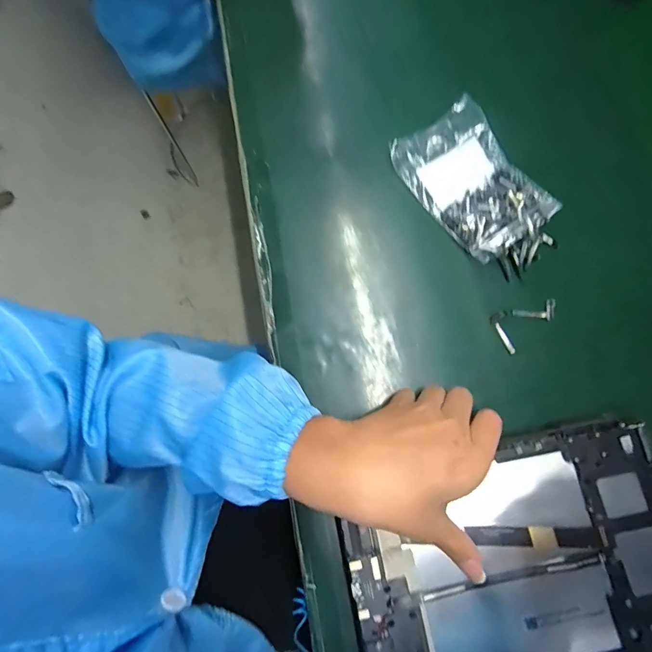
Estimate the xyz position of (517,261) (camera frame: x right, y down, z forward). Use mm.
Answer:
(175, -59, 351)

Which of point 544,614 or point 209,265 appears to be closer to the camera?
point 544,614

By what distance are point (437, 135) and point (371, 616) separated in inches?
16.10

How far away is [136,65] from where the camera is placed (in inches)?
29.15

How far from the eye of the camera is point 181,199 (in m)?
1.17

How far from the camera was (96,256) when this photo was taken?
3.578ft

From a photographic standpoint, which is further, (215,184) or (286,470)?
(215,184)

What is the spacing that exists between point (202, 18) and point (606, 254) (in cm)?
73.2

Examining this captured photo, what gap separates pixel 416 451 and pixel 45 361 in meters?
0.24

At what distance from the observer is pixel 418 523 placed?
240mm

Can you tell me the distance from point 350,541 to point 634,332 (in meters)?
0.40

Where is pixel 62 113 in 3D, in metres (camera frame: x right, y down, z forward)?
(-0.885, -0.712, 1.295)

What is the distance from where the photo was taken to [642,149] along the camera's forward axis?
43.1 cm

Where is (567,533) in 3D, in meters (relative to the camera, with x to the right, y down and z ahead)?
(0.177, 0.153, 0.283)

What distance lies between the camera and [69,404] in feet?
0.83

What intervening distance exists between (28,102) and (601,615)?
1815 millimetres

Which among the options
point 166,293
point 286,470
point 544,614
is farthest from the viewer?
point 166,293

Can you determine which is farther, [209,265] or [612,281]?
[209,265]

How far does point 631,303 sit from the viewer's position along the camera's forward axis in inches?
17.57

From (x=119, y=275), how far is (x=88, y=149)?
0.49m

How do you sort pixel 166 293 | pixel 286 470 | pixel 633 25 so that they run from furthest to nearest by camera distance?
pixel 166 293 > pixel 633 25 > pixel 286 470

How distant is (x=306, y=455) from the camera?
23.1 centimetres

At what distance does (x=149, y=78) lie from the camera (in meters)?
0.78
